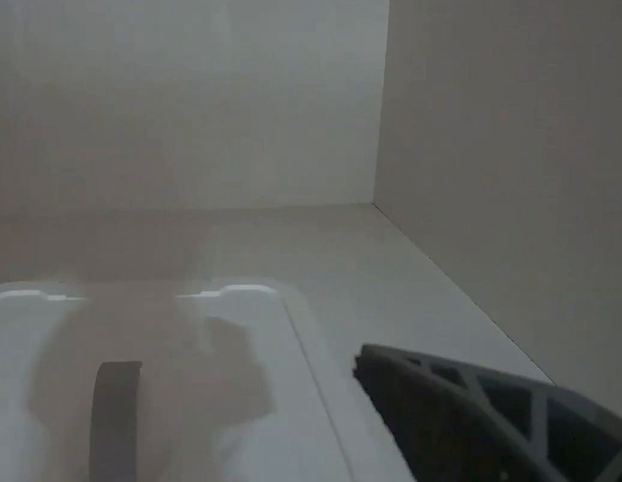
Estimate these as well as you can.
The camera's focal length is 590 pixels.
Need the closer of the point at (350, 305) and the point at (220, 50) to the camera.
The point at (350, 305).
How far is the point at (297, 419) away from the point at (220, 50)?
17.6 inches.
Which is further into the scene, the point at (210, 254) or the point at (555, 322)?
The point at (210, 254).
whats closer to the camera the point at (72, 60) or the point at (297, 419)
The point at (297, 419).
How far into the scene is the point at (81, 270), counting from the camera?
21.5 inches.
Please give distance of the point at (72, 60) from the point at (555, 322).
21.4 inches.
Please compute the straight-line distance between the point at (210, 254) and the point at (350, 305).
6.3 inches.
